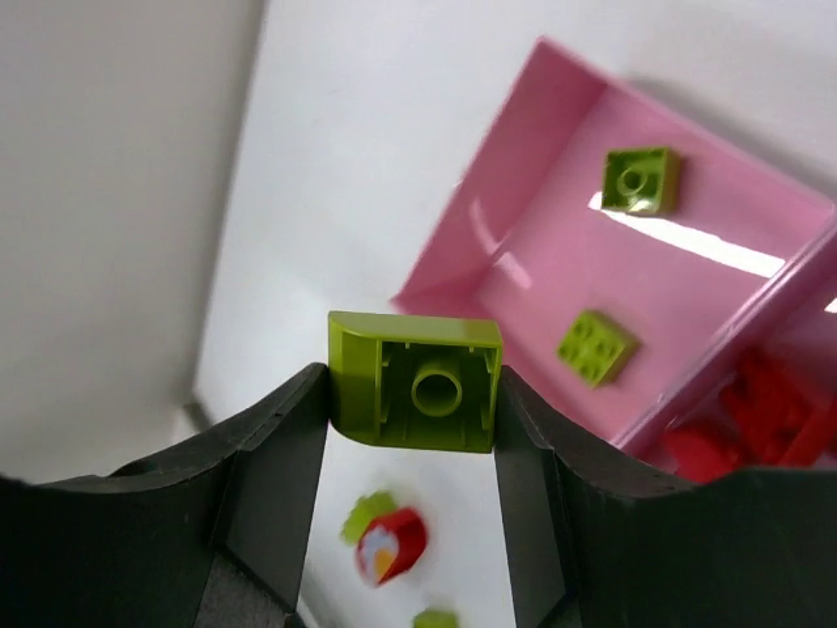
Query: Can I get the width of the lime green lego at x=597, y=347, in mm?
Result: 34
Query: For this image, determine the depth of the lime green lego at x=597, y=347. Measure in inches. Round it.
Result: 11
